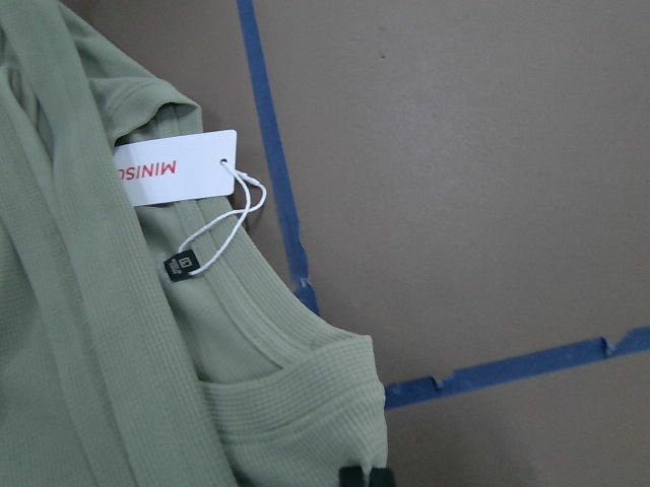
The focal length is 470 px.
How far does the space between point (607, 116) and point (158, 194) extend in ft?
0.783

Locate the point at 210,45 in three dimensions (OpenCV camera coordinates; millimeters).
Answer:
(-71, -121, 289)

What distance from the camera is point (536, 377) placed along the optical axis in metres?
0.200

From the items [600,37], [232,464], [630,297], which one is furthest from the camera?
[600,37]

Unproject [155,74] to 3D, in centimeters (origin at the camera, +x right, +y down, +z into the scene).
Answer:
(-10.3, -10.1, 28.3)

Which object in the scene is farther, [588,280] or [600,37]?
[600,37]

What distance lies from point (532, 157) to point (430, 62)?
81 mm

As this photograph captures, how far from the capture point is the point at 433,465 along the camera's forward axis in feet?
0.630

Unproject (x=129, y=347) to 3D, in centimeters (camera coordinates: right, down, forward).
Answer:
(-8.4, 4.5, 20.0)

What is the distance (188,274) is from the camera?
0.222 meters

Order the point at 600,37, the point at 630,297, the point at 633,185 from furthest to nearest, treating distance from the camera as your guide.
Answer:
the point at 600,37 > the point at 633,185 > the point at 630,297

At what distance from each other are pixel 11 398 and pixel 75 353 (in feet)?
0.128

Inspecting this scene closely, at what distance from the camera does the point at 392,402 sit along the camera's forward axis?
0.671 feet

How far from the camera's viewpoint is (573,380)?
0.198m

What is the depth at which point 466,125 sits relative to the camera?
0.830 ft

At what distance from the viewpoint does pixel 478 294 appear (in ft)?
0.713

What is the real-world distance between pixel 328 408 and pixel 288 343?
0.036m

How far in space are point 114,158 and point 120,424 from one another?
0.136 meters

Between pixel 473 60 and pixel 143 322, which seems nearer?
pixel 143 322

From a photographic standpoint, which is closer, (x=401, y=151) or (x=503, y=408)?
(x=503, y=408)

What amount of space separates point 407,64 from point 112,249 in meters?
0.188

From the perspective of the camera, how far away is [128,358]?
0.652ft

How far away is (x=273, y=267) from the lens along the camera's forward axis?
23.2cm
